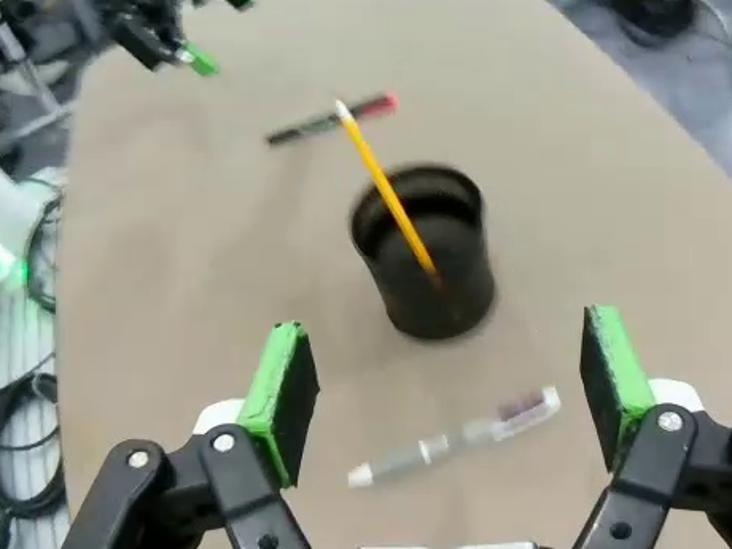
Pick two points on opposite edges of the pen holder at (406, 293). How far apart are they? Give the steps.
Physical size ≈ 12.0 cm
Opposite edges: (409, 166), (434, 341)
Size in pixels = √((434 − 409)² + (341 − 166)²) = 177 px
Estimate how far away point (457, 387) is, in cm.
37.0
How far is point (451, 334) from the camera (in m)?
0.387
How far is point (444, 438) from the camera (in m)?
0.344
